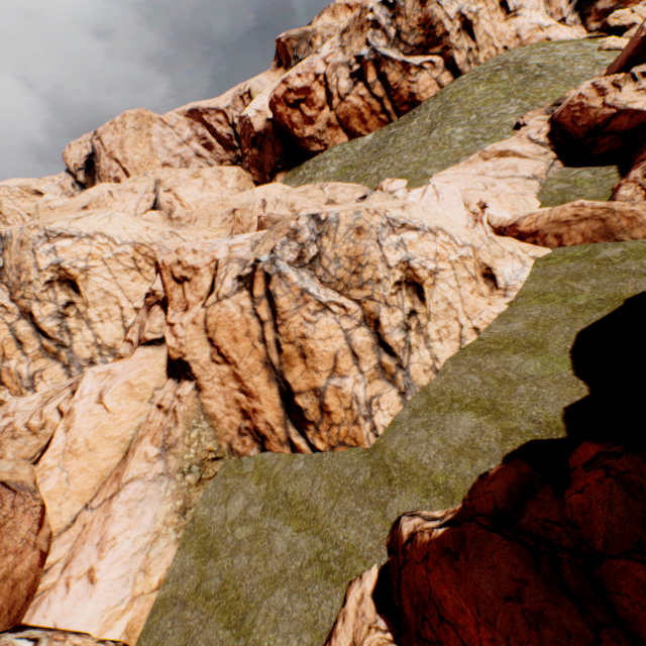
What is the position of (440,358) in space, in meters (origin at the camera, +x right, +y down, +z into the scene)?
(4.71, 1.43, 12.93)

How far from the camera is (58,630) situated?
9.83 meters

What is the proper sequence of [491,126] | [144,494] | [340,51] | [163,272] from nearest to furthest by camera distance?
[144,494] → [163,272] → [491,126] → [340,51]

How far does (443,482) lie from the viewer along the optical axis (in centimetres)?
932

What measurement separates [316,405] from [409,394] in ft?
11.9

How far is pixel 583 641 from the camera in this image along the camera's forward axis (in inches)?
199

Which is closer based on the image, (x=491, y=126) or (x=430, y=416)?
(x=430, y=416)

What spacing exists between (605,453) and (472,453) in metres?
3.09

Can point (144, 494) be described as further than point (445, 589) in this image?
Yes

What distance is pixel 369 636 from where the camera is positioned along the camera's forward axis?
284 inches

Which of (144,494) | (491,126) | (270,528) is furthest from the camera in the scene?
(491,126)

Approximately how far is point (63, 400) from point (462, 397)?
18.9m

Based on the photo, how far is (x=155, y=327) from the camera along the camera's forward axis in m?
18.0

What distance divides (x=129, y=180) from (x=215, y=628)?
5172 centimetres

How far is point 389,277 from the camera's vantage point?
12.4 m

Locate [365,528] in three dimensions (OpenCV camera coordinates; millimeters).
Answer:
(1245, 5962, 9375)

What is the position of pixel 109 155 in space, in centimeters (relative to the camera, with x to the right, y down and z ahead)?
(-4887, -3824, 7394)

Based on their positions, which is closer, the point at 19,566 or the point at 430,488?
the point at 430,488

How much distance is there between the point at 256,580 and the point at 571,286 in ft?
51.4

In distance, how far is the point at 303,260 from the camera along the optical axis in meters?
13.5

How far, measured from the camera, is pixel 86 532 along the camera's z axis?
1253cm

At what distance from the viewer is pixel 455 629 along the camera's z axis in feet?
20.5

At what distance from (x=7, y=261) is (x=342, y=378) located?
29816 mm
